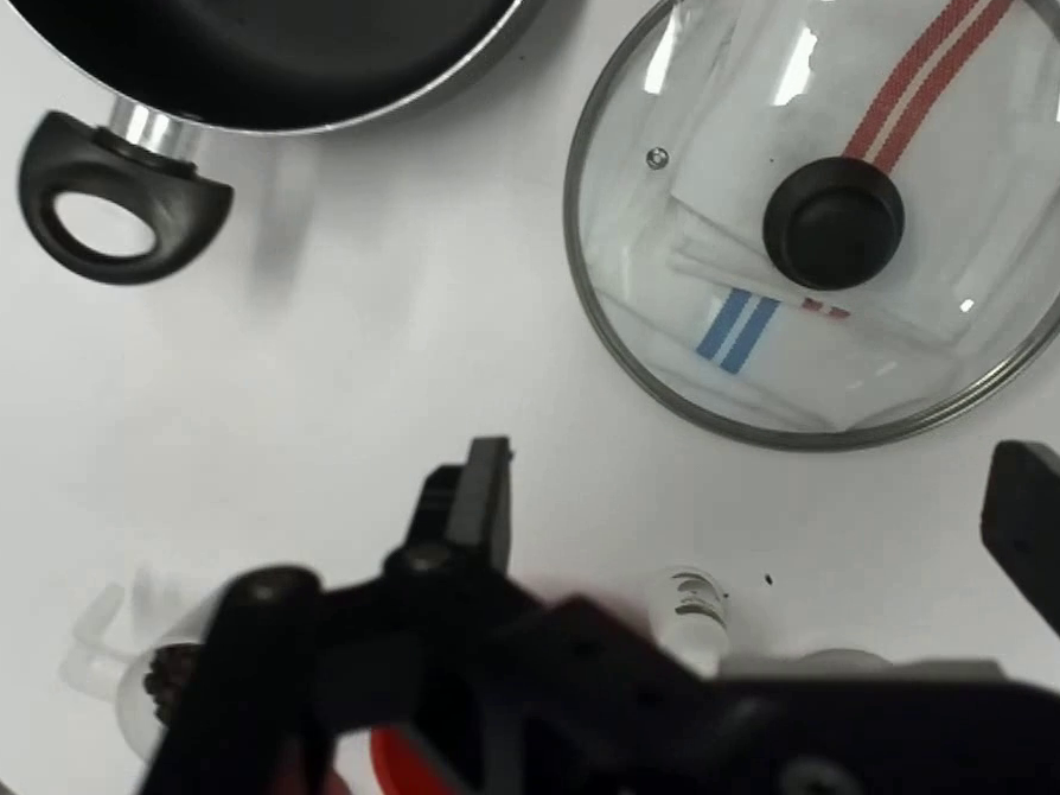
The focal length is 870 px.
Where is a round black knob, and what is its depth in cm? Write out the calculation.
Position in the image: (835, 216)
Edge pixels: (764, 224), (902, 224)
Span in the image = 902 - 764 = 138 px
Actual span ≈ 6.0 cm
Depth = focal length × actual span / span in the image = 870 × 6.0 / 138 = 37.8 cm
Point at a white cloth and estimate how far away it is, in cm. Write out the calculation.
Position in the image: (998, 151)
Edge pixels: (720, 70), (1051, 220)
Span in the image = √((1051 - 720)² + (220 - 70)²) = 363 px
Actual span ≈ 17.8 cm
Depth = focal length × actual span / span in the image = 870 × 17.8 / 363 = 42.7 cm
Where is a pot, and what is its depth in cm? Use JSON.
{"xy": [250, 38], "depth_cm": 43.4}
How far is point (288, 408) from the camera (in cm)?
48.9
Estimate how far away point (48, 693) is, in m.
0.548
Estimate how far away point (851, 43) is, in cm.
39.5
